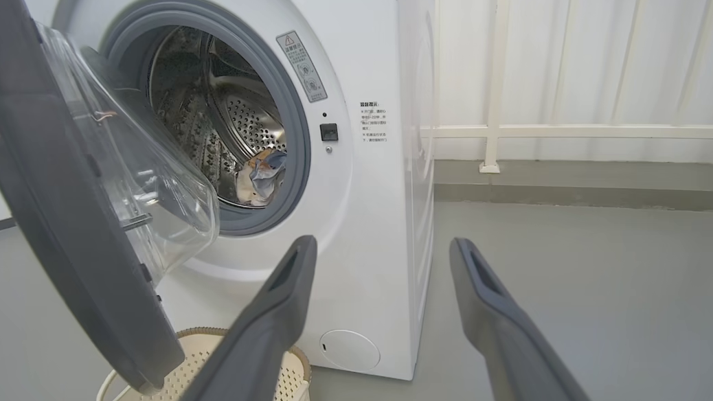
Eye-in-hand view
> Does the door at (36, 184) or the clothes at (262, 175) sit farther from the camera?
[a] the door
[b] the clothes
b
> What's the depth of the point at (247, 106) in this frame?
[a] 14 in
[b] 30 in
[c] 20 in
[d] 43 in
b
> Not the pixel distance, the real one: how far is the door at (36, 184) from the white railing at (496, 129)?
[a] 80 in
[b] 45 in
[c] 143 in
b
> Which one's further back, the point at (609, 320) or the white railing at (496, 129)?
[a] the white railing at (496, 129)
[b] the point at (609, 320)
a
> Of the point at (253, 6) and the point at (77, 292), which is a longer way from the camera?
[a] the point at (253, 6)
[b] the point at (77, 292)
a
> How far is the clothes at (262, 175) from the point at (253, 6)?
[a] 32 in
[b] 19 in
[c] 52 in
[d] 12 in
d
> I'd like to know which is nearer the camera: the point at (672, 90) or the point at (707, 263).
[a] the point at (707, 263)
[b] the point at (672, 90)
a
